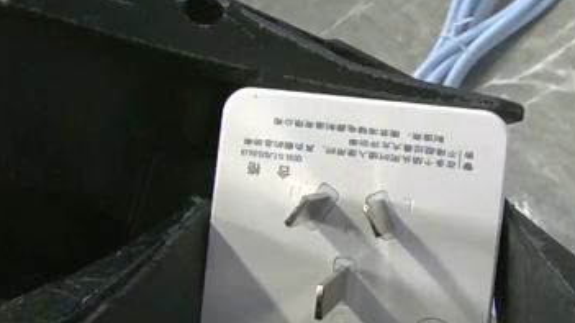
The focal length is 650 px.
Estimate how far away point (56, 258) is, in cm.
16.7
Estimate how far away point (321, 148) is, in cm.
13.1
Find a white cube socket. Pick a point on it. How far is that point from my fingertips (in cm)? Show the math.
Where the fingertips would meet: at (351, 218), depth: about 14.9 cm
White cube socket: at (359, 207), depth: about 12.9 cm
Ahead = object depth - fingertip depth = 12.9 - 14.9 = -2.0 cm
Right of the fingertips: about 0.2 cm
Down from the fingertips: about -0.5 cm
Straight-line distance = sqrt(ahead^2 + right^2 + down^2) = sqrt((-2.0)^2 + 0.2^2 + (-0.5)^2) = 2.1 cm
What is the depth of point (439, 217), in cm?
12.7
